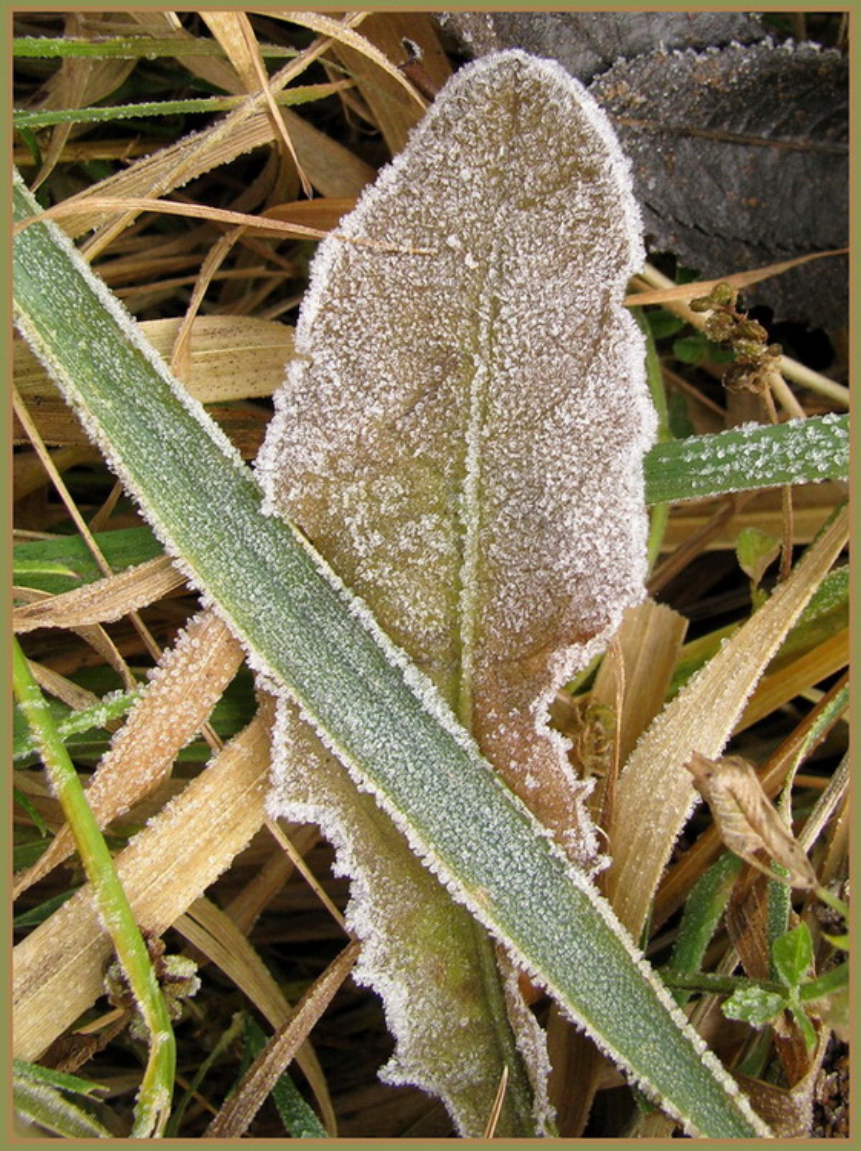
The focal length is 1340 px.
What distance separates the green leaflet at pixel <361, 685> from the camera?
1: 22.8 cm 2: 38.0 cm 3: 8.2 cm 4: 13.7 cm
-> 4: 13.7 cm
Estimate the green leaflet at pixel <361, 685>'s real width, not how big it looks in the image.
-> 1.1 cm
